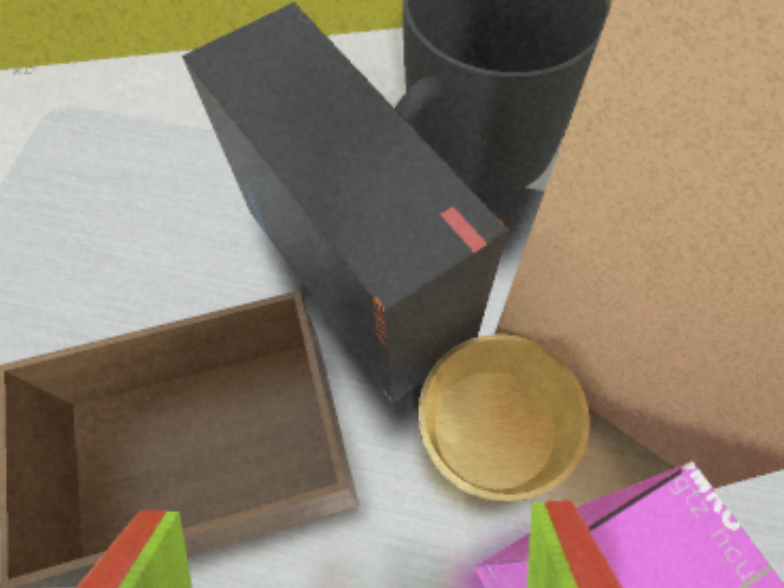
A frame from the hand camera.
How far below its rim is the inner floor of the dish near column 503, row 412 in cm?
2.7

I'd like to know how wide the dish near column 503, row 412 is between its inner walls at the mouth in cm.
6.7

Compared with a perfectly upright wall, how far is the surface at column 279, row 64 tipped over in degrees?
90

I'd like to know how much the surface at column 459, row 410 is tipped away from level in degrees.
0

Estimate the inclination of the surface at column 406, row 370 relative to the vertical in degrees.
0

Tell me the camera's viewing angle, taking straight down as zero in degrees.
27

